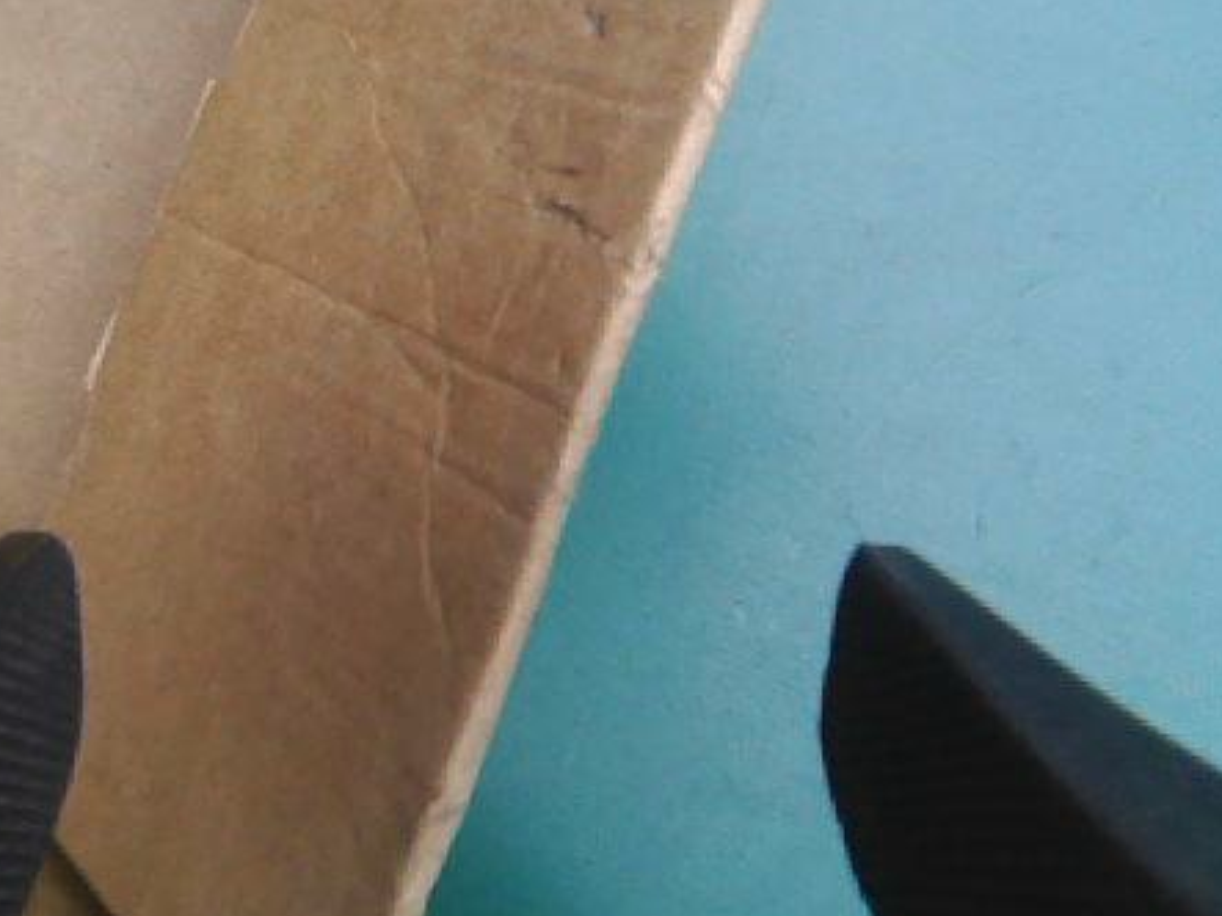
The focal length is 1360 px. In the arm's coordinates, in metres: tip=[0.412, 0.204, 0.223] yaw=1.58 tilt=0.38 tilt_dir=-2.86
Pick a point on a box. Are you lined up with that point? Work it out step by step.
Box: pixel (139, 114)
Where the gripper would land: (465, 602)
Error right in the picture ≈ -0.072 m
Error up in the picture ≈ 0.063 m
Picture right, in the arm's axes = (cos(yaw), sin(yaw)) = (cos(1.58), sin(1.58)) = (-0.009, 1.000)
Picture up, in the arm's axes = (-sin(yaw), cos(yaw)) = (-1.000, -0.009)
Move = error right · picture right + error up · picture up = -0.072 · (-0.009, 1.000) + 0.063 · (-1.000, -0.009) = (-0.062, -0.073) m
Goal = tip + move = (0.412, 0.204) + (-0.062, -0.073) = (0.350, 0.131) m
Distance to move = √((-0.062)² + (-0.073)²) = 0.096 m
Lined up (within 0.02 m)? 0.096 ≥ 0.02, so no
